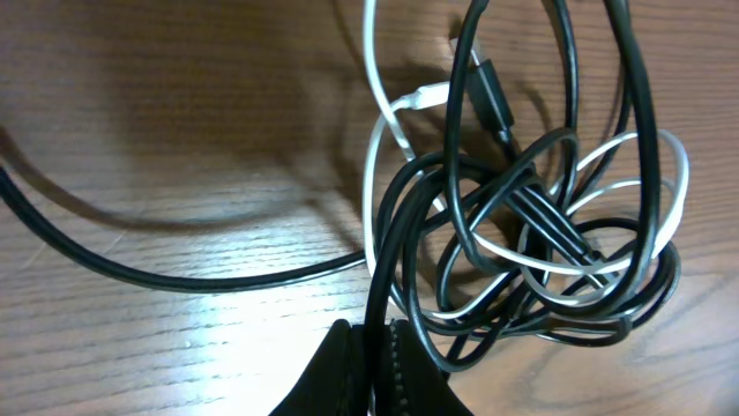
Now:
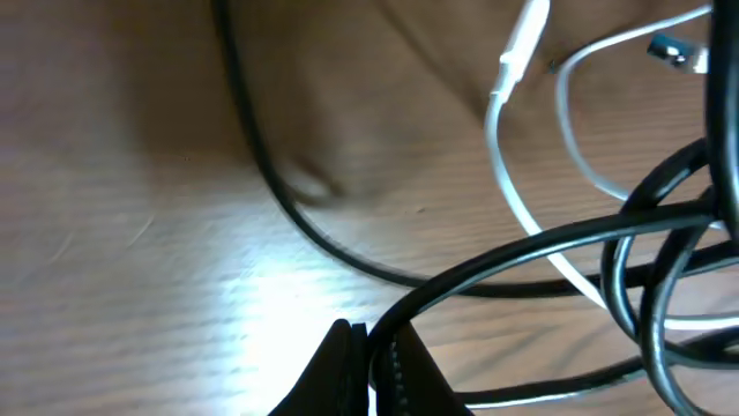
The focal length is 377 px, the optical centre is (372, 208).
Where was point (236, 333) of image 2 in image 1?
[215, 338]
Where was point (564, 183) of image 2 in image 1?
hidden
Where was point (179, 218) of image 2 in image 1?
[159, 224]
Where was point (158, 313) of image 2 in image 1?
[136, 318]
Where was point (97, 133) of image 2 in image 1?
[77, 138]
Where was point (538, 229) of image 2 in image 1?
hidden
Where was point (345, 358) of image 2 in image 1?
on the gripper
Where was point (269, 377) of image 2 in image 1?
[248, 381]
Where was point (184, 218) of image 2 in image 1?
[164, 224]
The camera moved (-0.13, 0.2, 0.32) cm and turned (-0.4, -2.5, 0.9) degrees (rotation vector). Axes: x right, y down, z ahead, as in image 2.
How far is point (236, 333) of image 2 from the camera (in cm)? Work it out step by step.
Same point in image 1: (215, 338)
Lens distortion: small
Without the rotation = (215, 338) rotated by (0.4, 2.5, -0.9) degrees = (236, 335)
Shift in y = 335 - 333 = 2 px, too small to triangulate
Depth ≈ 14.5 cm
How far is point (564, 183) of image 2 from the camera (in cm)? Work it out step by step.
Same point in image 1: hidden, so can't triangulate
Depth ≈ 17.8 cm
